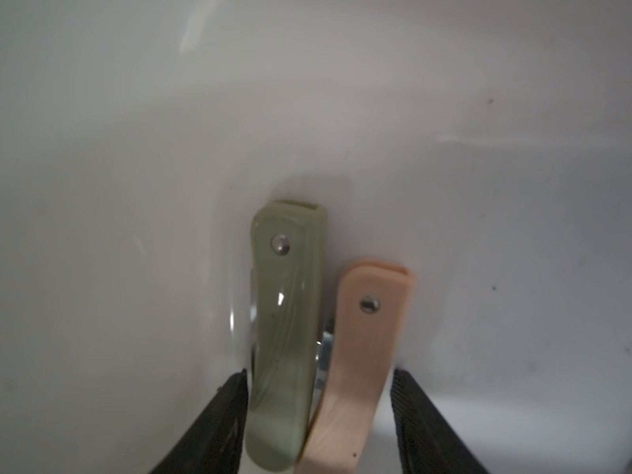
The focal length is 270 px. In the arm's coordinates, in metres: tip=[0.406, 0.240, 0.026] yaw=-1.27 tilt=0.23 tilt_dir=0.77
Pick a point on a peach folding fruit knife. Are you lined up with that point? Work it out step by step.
Peach folding fruit knife: pixel (359, 349)
Spot straight below the gripper: (321, 388)
Offset right in the image ≈ 0.012 m
Offset up in the image ≈ 0.018 m
Image right, in the arm's axes = (cos(yaw), sin(yaw)) = (cos(-1.27), sin(-1.27)) = (0.296, -0.955)
Image up, in the arm's axes = (-sin(yaw), cos(yaw)) = (0.955, 0.296)
Move = offset right · image right + offset up · image up = 0.012 · (0.296, -0.955) + 0.018 · (0.955, 0.296) = (0.021, -0.006) m
New position = tip + move = (0.406, 0.240) + (0.021, -0.006) = (0.427, 0.234) m
Length of the move = √(0.021² + (-0.006)²) = 0.022 m
Lined up (within 0.02 m)? 0.022 ≥ 0.02, so no
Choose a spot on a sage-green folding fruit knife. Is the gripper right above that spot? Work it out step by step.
Sage-green folding fruit knife: pixel (283, 328)
Spot straight below the gripper: (321, 388)
Offset right in the image ≈ -0.012 m
Offset up in the image ≈ 0.027 m
Image right, in the arm's axes = (cos(yaw), sin(yaw)) = (cos(-1.27), sin(-1.27)) = (0.296, -0.955)
Image up, in the arm's axes = (-sin(yaw), cos(yaw)) = (0.955, 0.296)
Move = offset right · image right + offset up · image up = -0.012 · (0.296, -0.955) + 0.027 · (0.955, 0.296) = (0.022, 0.019) m
New position = tip + move = (0.406, 0.240) + (0.022, 0.019) = (0.428, 0.259) m
Length of the move = √(0.022² + 0.019²) = 0.029 m
Lined up (within 0.02 m)? 0.029 ≥ 0.02, so no
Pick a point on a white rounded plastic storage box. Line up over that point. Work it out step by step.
White rounded plastic storage box: pixel (523, 183)
Spot straight below the gripper: (321, 388)
Offset right in the image ≈ 0.056 m
Offset up in the image ≈ 0.068 m
Image right, in the arm's axes = (cos(yaw), sin(yaw)) = (cos(-1.27), sin(-1.27)) = (0.296, -0.955)
Image up, in the arm's axes = (-sin(yaw), cos(yaw)) = (0.955, 0.296)
Move = offset right · image right + offset up · image up = 0.056 · (0.296, -0.955) + 0.068 · (0.955, 0.296) = (0.082, -0.033) m
New position = tip + move = (0.406, 0.240) + (0.082, -0.033) = (0.488, 0.207) m
Length of the move = √(0.082² + (-0.033)²) = 0.088 m
Lined up before the move (within 0.02 m)? 0.088 ≥ 0.02, so no
